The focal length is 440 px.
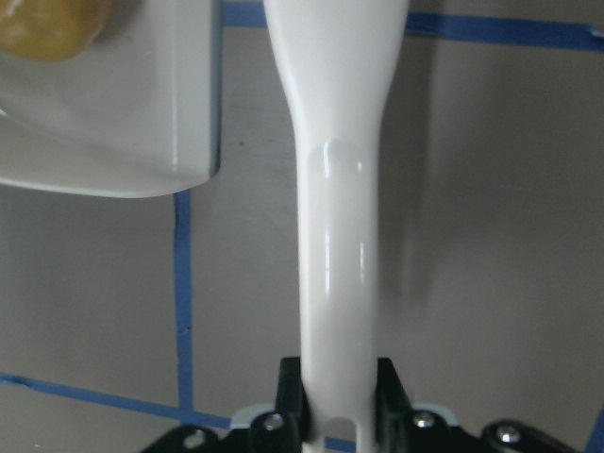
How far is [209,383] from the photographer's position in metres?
0.276

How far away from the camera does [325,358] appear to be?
129 mm

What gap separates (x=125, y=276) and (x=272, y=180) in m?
0.111

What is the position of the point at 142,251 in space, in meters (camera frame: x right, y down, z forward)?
(-0.095, 0.016, 0.251)

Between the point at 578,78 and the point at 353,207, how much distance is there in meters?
0.130

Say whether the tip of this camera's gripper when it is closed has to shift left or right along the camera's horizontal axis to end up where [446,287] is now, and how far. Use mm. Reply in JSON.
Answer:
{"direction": "right", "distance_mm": 61}

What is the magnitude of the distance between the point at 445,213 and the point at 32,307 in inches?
10.26

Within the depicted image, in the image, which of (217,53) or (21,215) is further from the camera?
(21,215)

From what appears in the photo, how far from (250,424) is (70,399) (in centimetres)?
25.3

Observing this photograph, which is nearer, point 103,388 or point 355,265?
point 355,265

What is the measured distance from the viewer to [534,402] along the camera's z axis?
23.9cm

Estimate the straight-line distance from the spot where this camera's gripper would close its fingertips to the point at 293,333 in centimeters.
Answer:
9.5

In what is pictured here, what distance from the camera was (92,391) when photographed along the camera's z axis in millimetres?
296

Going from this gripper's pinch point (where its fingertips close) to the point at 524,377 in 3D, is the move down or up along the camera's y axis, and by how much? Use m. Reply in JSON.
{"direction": "down", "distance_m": 0.023}

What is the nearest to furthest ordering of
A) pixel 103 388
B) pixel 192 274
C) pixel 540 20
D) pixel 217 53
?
1. pixel 540 20
2. pixel 217 53
3. pixel 192 274
4. pixel 103 388

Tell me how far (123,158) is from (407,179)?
148 mm

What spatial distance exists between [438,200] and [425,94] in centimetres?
5.0

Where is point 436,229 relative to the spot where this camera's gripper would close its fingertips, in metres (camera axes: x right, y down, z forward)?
(0.053, -0.057, 0.057)

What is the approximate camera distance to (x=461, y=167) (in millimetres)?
204

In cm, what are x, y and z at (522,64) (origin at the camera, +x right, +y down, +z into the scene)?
(9.1, -6.7, 18.4)

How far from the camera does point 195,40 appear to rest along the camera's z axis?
205mm

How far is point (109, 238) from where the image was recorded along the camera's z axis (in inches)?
9.90

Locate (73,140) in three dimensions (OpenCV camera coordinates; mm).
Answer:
(-126, -45, 234)

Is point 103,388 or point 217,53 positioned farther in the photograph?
point 103,388

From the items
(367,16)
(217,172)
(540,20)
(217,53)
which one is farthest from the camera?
(217,172)

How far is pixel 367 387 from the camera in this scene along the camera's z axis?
0.434 feet

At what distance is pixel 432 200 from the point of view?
21.2cm
